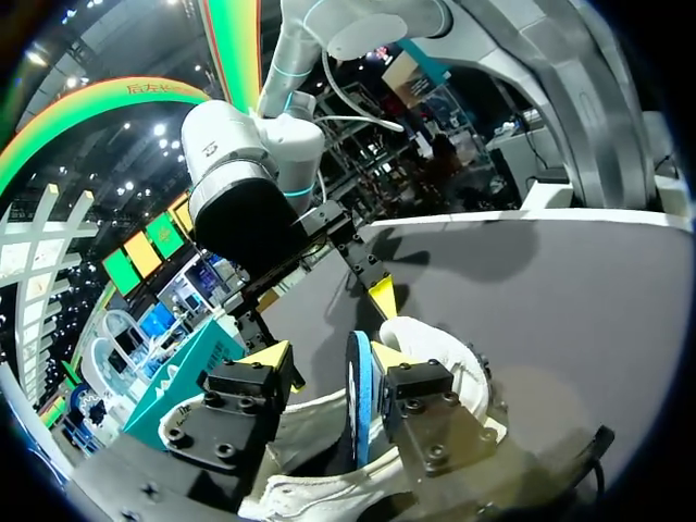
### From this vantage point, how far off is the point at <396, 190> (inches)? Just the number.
109.7

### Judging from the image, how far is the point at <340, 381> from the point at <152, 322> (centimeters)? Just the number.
593.5

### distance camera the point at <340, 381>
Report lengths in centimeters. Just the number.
28.2

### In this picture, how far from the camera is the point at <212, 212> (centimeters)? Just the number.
12.5

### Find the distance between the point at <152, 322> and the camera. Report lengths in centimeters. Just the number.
399.3

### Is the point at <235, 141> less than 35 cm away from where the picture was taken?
yep

